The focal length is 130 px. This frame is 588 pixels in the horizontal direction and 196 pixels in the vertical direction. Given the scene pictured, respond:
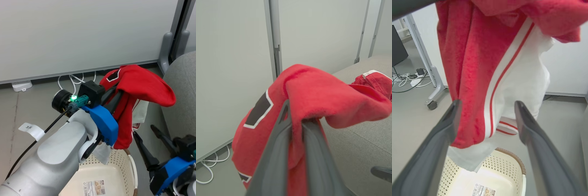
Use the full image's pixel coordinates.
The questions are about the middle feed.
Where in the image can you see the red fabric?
(316,92)

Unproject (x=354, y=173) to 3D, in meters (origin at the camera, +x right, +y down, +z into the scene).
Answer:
(0.186, 0.231, 0.401)

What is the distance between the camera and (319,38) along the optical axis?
35.10 inches

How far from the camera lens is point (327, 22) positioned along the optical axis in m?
0.878

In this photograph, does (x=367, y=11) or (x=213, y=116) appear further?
(x=367, y=11)

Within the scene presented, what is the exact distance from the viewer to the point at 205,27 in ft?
1.525

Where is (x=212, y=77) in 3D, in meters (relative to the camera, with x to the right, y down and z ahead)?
(-0.332, -0.085, 0.545)

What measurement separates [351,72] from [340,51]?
52.6 centimetres

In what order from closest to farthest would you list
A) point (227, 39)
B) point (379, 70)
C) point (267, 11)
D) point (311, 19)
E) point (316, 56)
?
1. point (227, 39)
2. point (267, 11)
3. point (379, 70)
4. point (311, 19)
5. point (316, 56)

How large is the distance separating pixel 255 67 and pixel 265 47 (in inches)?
4.37

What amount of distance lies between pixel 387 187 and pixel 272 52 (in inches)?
27.40

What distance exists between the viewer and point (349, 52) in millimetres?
1266

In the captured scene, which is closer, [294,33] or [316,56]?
[294,33]

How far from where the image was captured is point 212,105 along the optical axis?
0.588 meters

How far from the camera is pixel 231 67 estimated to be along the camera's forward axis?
58.3 cm

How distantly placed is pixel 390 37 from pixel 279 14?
1.050 metres

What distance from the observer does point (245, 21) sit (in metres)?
0.551

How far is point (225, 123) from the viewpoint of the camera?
2.177 feet
